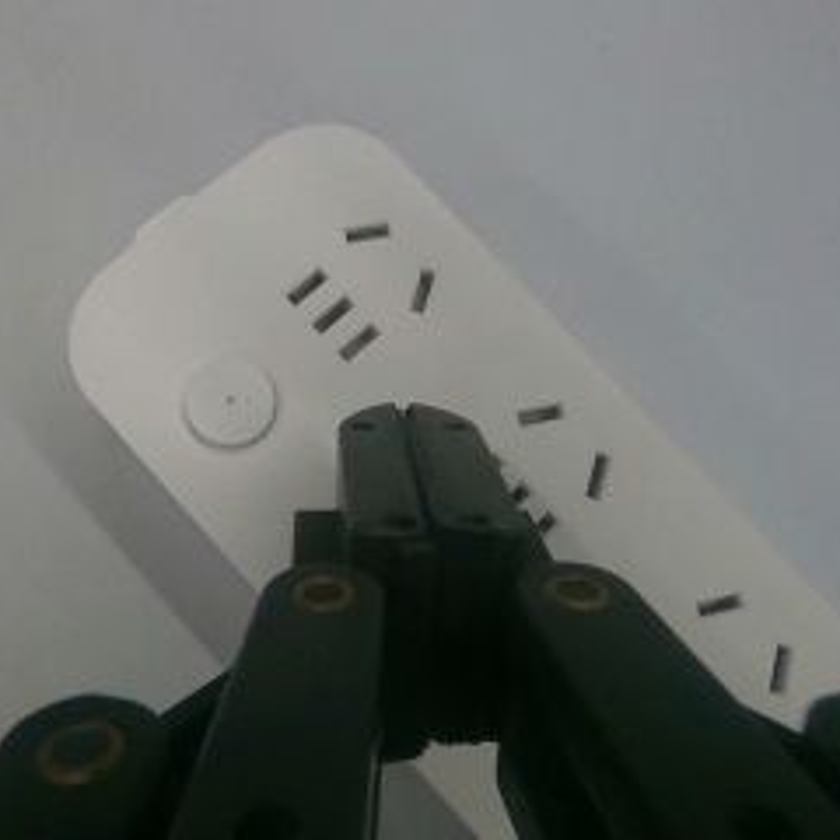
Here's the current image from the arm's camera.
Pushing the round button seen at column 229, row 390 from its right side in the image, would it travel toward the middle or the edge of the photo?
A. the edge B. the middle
A
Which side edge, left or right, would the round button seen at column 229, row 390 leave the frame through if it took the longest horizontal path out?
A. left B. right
B
